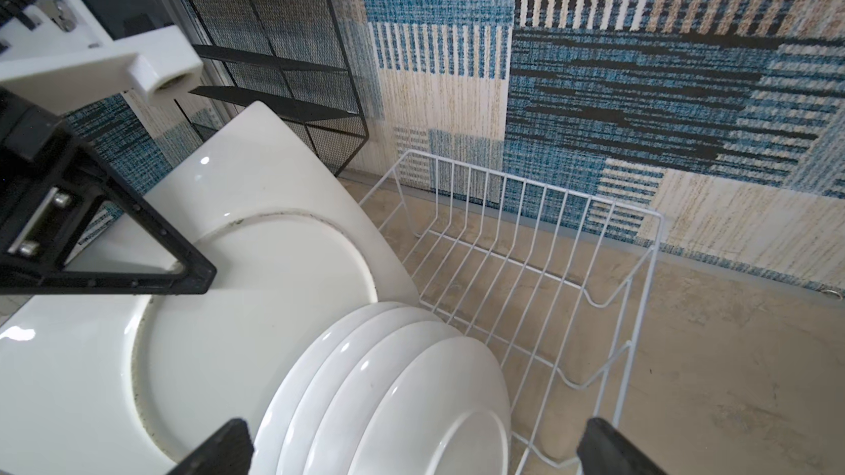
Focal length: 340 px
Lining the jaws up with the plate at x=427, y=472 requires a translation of one centimetre to the right and twelve centimetres down.
